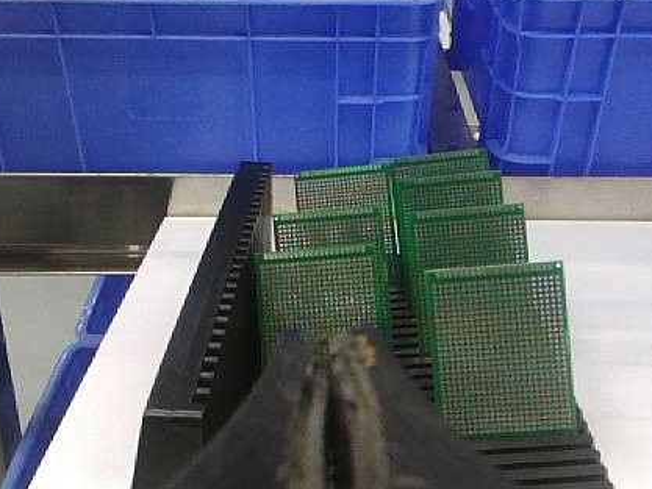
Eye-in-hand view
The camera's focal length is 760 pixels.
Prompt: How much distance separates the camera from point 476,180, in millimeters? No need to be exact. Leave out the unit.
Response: 436

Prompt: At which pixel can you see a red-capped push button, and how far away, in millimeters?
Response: Not in this picture

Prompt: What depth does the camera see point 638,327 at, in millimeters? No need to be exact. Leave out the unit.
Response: 482

